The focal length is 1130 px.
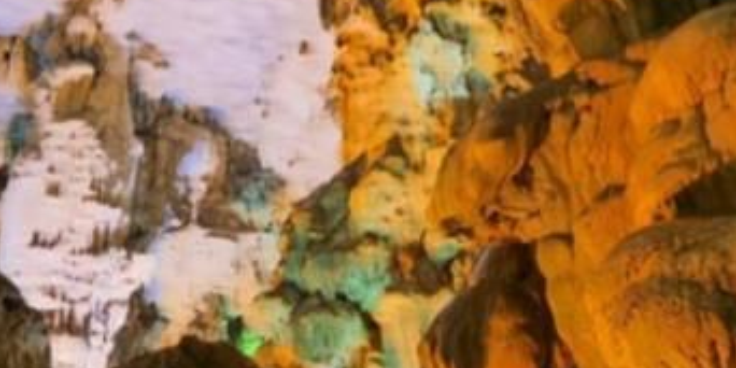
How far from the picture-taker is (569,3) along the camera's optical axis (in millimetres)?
3835

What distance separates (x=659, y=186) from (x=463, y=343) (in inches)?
40.1

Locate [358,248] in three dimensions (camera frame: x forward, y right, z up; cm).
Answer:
(759, -7, -43)

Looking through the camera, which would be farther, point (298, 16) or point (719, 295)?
point (298, 16)

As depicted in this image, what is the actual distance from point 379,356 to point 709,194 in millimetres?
4941

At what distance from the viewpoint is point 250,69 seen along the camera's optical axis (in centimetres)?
1141

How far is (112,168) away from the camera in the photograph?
1110 centimetres

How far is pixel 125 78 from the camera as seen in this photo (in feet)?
37.4

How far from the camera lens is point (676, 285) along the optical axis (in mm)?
2319

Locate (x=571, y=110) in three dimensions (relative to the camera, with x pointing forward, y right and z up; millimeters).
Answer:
(3433, 613, 222)

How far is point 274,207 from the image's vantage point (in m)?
11.4

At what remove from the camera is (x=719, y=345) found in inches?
89.2

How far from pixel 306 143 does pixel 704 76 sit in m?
8.84

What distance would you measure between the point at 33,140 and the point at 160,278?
75.3 inches

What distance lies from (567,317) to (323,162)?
824 centimetres

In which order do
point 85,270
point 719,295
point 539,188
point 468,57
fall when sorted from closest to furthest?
point 719,295, point 539,188, point 468,57, point 85,270

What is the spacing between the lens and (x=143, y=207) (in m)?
11.3

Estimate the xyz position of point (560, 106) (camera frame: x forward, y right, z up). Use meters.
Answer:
(3.47, 0.59, 0.24)

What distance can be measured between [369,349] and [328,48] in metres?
4.37

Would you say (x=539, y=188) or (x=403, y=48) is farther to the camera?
(x=403, y=48)

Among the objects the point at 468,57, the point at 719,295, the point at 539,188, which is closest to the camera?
the point at 719,295

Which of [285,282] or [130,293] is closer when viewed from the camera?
[285,282]

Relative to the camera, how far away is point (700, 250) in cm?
234
